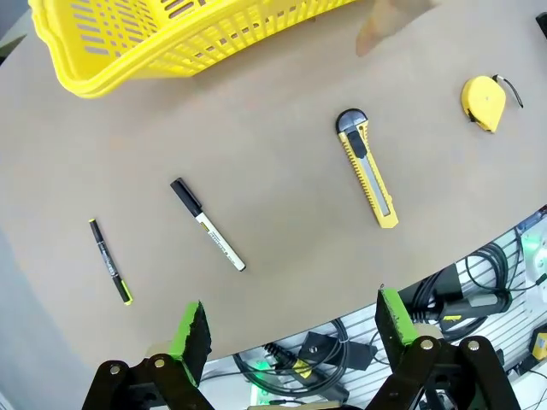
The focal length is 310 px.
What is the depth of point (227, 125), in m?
0.344
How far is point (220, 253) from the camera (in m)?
0.381
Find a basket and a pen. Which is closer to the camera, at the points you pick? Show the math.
Basket: at (103, 43), depth ~ 20.1 cm
Pen: at (179, 187), depth ~ 35.5 cm
Comparison: 20.1 < 35.5
Closer to the camera: basket
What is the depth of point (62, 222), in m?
0.391
